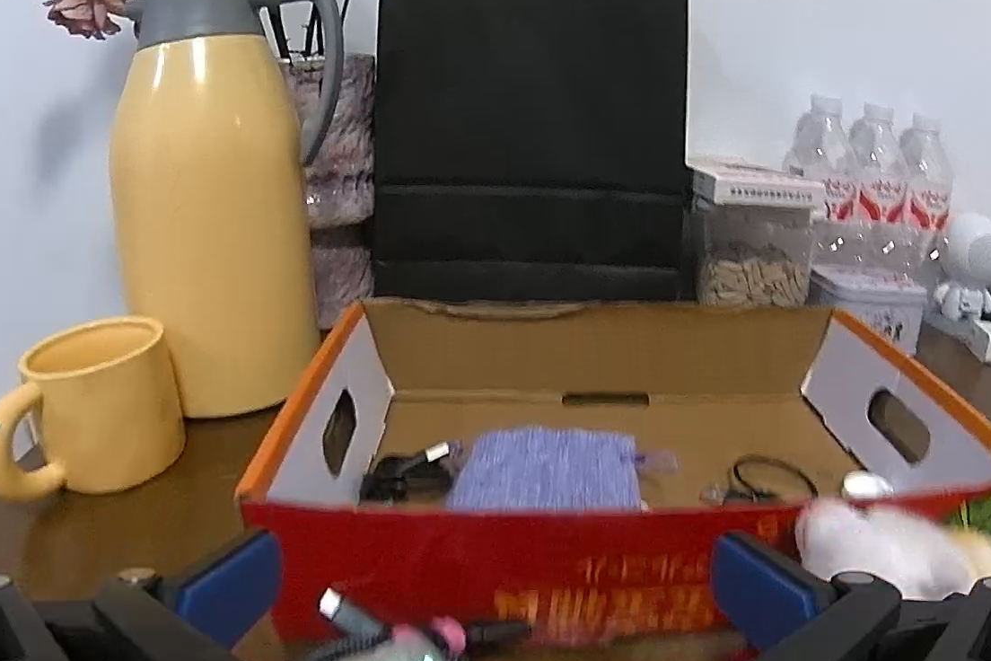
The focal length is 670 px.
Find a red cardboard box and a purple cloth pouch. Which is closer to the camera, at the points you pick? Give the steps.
Red cardboard box: pixel (809, 388), depth ≈ 43.3 cm
Purple cloth pouch: pixel (520, 469), depth ≈ 33.7 cm
Depths: 33.7 < 43.3
Closer: purple cloth pouch
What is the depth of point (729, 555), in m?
0.129
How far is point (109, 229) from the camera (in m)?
0.653
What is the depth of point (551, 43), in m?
0.476
